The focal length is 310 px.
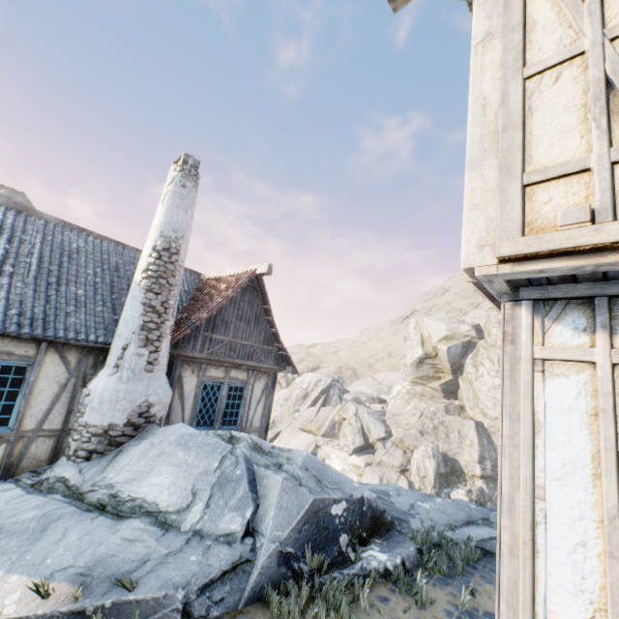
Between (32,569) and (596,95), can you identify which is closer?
(596,95)

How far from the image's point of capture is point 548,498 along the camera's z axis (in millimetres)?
2115

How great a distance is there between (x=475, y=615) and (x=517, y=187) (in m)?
5.89

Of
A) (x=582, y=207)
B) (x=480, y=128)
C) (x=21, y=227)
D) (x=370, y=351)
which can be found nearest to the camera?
(x=582, y=207)

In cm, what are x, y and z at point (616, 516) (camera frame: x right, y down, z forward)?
(185, 125, 187)

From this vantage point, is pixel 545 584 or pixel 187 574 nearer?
pixel 545 584

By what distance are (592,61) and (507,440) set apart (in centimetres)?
266

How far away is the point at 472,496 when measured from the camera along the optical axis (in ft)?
80.0

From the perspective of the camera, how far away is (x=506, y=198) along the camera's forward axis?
2.19 m

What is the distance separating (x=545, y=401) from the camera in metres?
2.26

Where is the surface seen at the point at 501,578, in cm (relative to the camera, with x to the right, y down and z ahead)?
(135, 189, 217)

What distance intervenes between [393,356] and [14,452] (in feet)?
212

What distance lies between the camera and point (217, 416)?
8.91 m

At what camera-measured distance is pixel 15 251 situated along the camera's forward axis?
684 centimetres

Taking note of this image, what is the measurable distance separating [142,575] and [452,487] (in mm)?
28035

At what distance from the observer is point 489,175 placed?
2387mm

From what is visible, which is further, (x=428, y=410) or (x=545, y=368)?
(x=428, y=410)

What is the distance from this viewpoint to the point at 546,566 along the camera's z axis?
204 centimetres

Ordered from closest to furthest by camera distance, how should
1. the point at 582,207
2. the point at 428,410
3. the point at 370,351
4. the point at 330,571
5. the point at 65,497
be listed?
the point at 582,207 < the point at 330,571 < the point at 65,497 < the point at 428,410 < the point at 370,351

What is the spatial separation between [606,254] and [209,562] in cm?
532

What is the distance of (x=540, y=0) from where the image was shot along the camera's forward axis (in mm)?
2420

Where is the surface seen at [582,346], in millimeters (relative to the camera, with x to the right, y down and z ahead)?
(1935, 264, 2191)

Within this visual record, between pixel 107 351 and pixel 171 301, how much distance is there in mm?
1939
